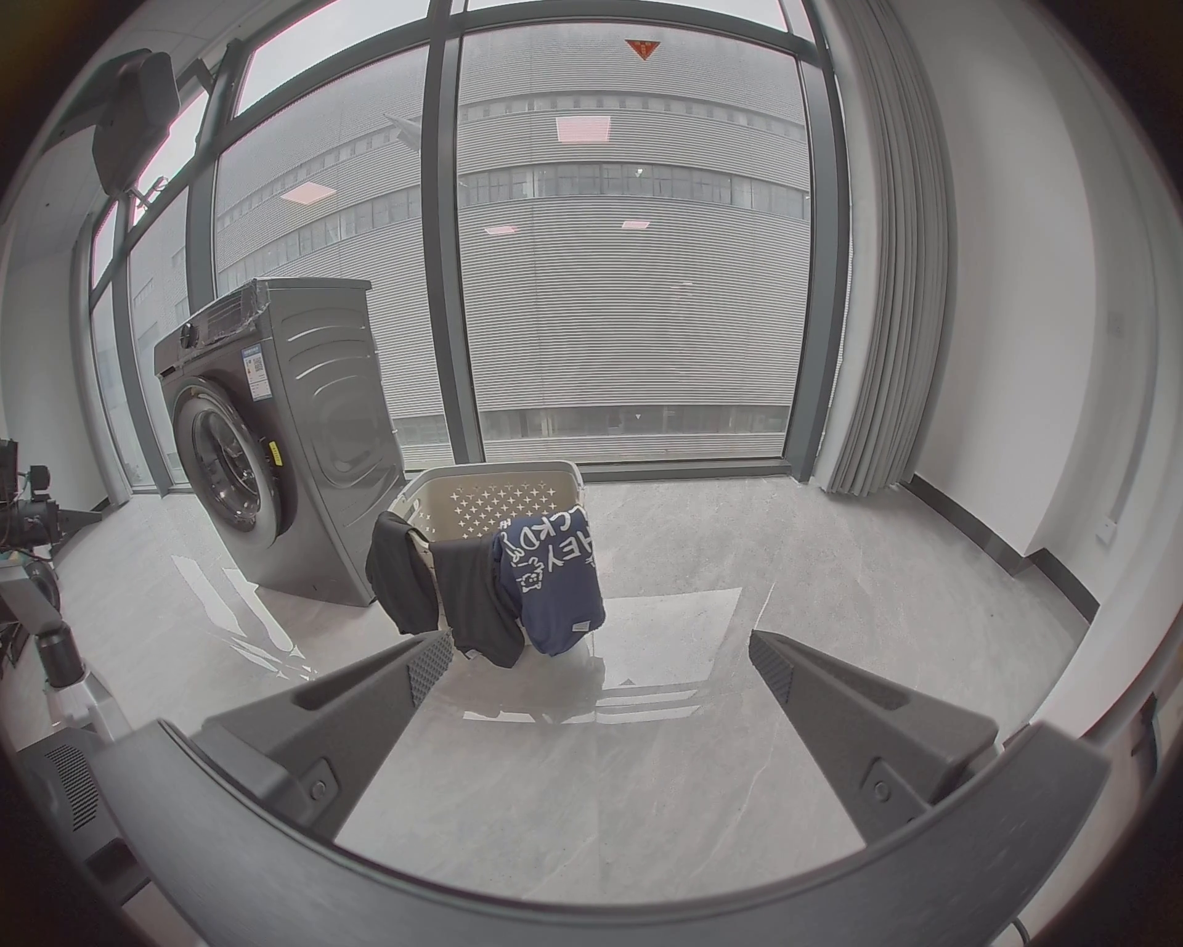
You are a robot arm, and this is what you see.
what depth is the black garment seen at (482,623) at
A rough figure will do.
53 centimetres

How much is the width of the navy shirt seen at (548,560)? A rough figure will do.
16 centimetres

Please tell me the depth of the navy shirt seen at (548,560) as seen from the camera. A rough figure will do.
50 centimetres

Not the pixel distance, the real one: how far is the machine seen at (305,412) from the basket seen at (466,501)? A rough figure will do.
43 centimetres

